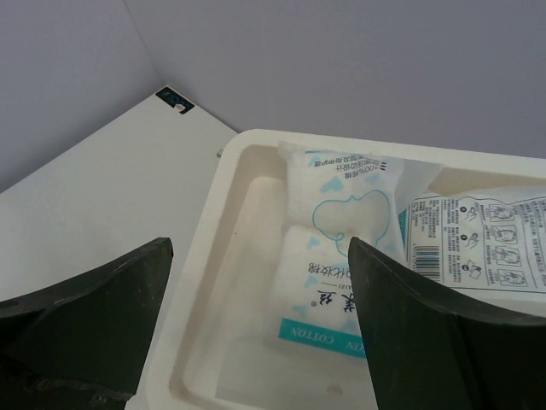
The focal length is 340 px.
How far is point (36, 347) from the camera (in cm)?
6.5
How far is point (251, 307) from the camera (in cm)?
21.4
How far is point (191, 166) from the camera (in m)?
0.61
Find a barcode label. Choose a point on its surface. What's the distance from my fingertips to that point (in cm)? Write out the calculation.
Where the fingertips would meet: at (259, 247), depth ≈ 14.9 cm
Barcode label: at (425, 264), depth ≈ 18.1 cm
Forward = object depth - fingertip depth = 18.1 - 14.9 = 3.2 cm
Right of the fingertips ≈ 8.9 cm
Down from the fingertips ≈ 1.3 cm
Total distance = sqrt(forward^2 + right^2 + down^2) = sqrt(3.2^2 + 8.9^2 + 1.3^2) = 9.5 cm
